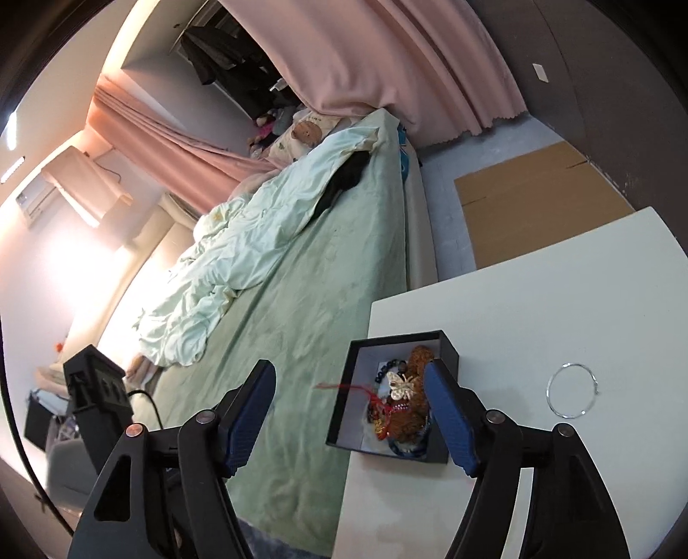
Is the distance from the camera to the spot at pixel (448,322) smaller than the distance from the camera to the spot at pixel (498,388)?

No.

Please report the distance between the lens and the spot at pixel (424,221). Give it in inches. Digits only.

34.4

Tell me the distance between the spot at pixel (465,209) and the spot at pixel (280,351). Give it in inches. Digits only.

38.1

